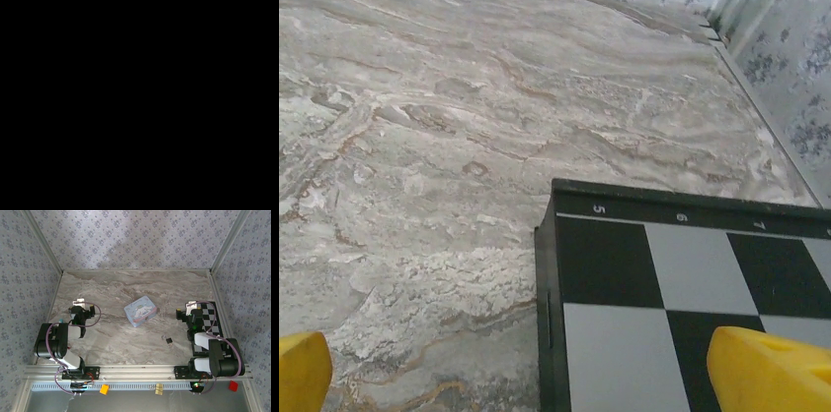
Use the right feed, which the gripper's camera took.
sideways alignment to the checkerboard at pixel (673, 311): right by 59 mm
the checkerboard at pixel (673, 311) forward separation from fingertips along the tool axis: 44 mm
